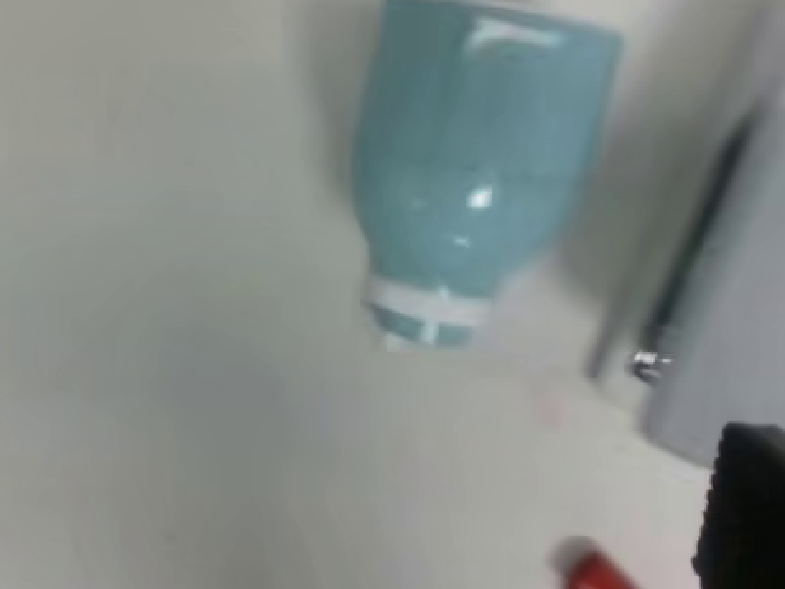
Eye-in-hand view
Compared to 2 cm, is the sharpener at x=474, y=157 wider? Reply YES or NO.
Answer: YES
Distance of the grey stapler at x=744, y=311 from the lens? I need it in cm. Leave out the unit.
Answer: 22.8
